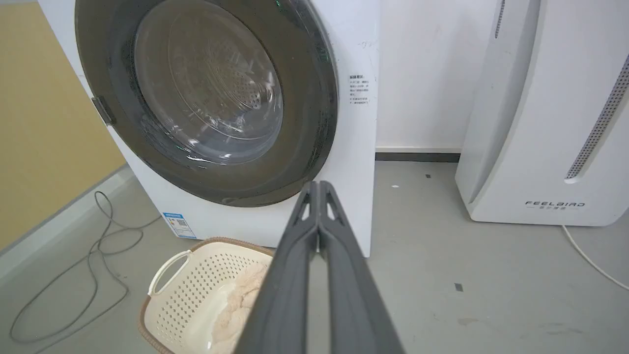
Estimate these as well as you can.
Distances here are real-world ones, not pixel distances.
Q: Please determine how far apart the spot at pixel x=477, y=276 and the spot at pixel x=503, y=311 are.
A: The distance from the spot at pixel x=477, y=276 to the spot at pixel x=503, y=311 is 91 mm.
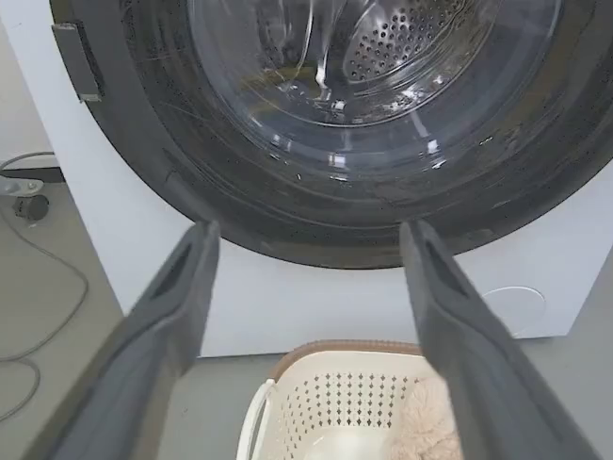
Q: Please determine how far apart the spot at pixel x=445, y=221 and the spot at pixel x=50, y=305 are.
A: The distance from the spot at pixel x=445, y=221 to the spot at pixel x=50, y=305 is 711 mm.
